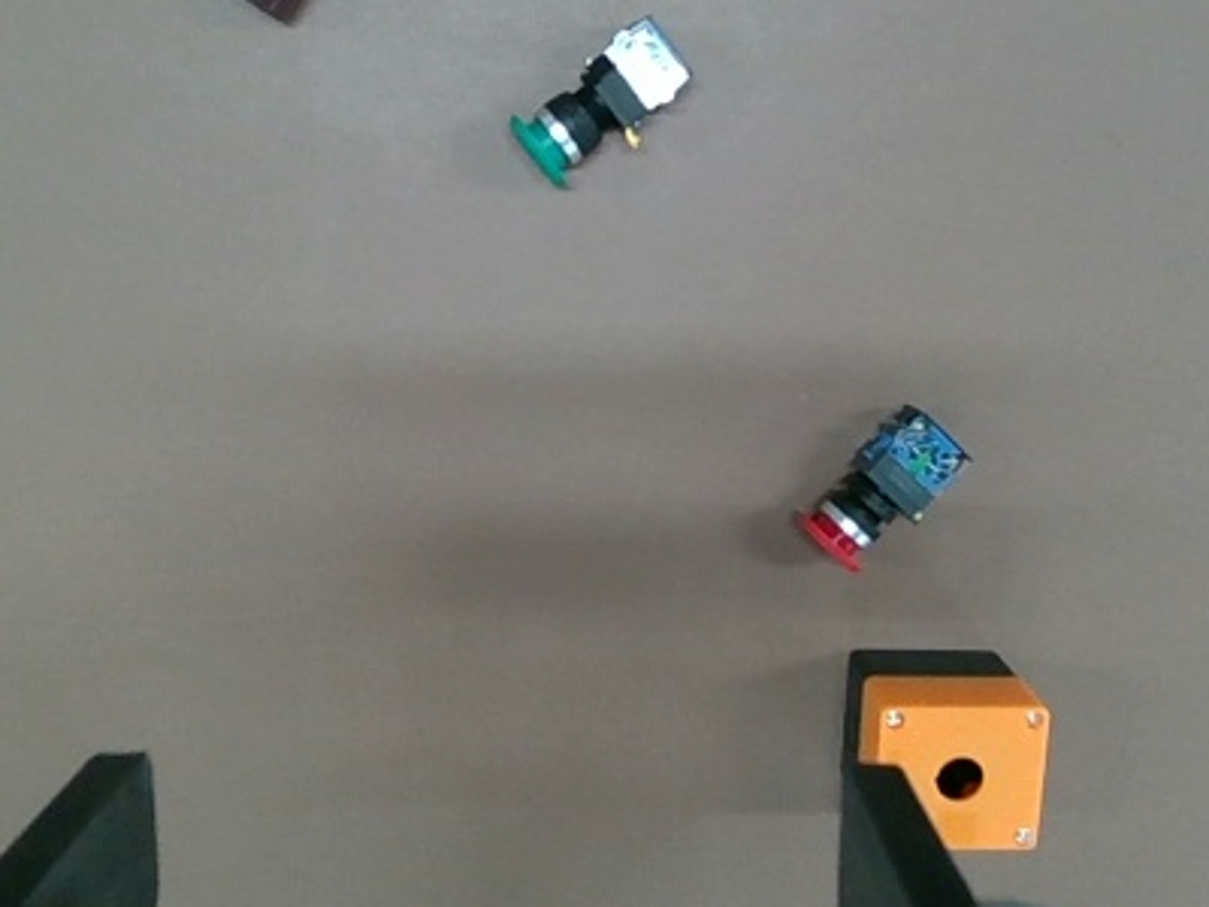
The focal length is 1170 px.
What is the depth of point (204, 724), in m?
0.59
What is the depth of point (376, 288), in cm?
54.7
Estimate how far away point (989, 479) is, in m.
0.57
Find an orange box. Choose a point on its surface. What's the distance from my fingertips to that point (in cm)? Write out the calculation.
Where the fingertips would meet: at (508, 787), depth ≈ 16.4 cm
Orange box: at (953, 745), depth ≈ 52.5 cm
Forward = object depth - fingertip depth = 52.5 - 16.4 = 36.1 cm
Right of the fingertips ≈ 17.7 cm
Down from the fingertips ≈ 11.3 cm
Distance = sqrt(forward^2 + right^2 + down^2) = sqrt(36.1^2 + 17.7^2 + 11.3^2) = 41.8 cm
